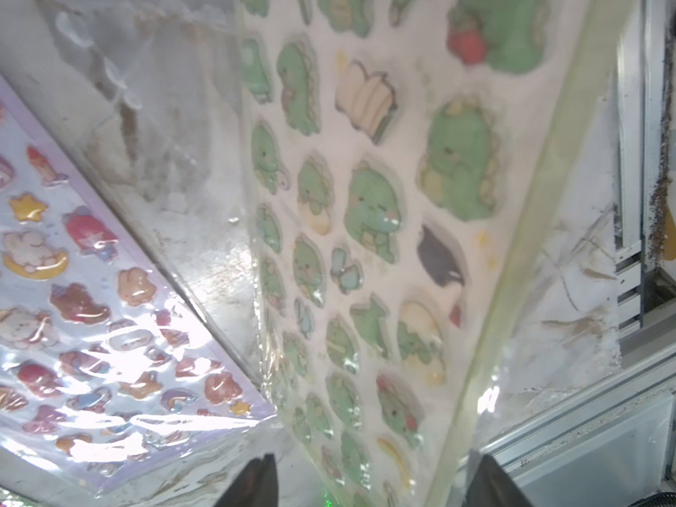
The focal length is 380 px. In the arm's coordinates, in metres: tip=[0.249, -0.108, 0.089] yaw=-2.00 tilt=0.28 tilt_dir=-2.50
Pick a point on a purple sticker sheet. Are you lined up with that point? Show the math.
Purple sticker sheet: pixel (4, 295)
Where the gripper would land: (329, 279)
Offset right in the image ≈ -0.110 m
Offset up in the image ≈ 0.015 m (as if seen from straight overhead; perspective puts the point's pixel below the landing spot)
Image right, in the arm's axes = (cos(yaw), sin(yaw)) = (cos(-2.00), sin(-2.00)) = (-0.416, -0.909)
Image up, in the arm's axes = (-sin(yaw), cos(yaw)) = (0.909, -0.416)
Move = offset right × image right + offset up × image up = -0.110 × (-0.416, -0.909) + 0.015 × (0.909, -0.416) = (0.059, 0.094) m
Target = tip + move = (0.249, -0.108) + (0.059, 0.094) = (0.308, -0.014) m
Distance to move = √(0.059² + 0.094²) = 0.111 m
Lined up (within 0.02 m)? 0.111 ≥ 0.02, so no
